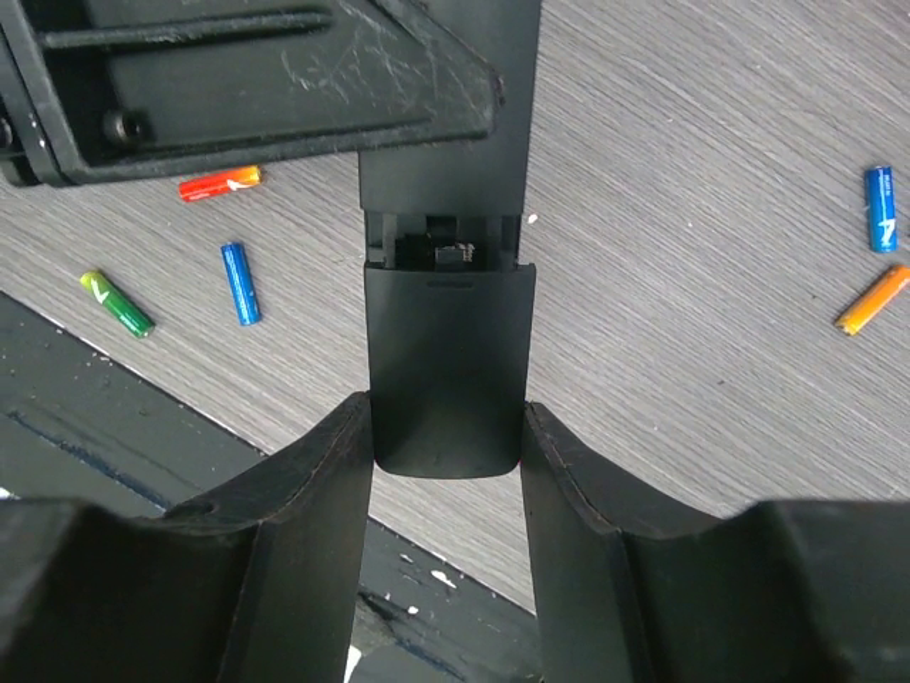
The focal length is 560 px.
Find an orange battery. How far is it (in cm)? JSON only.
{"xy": [201, 188], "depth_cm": 28.1}
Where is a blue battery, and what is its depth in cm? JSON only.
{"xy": [232, 252], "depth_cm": 28.7}
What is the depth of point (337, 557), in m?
0.103
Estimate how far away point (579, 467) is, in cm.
9.5
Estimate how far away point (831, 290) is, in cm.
29.1
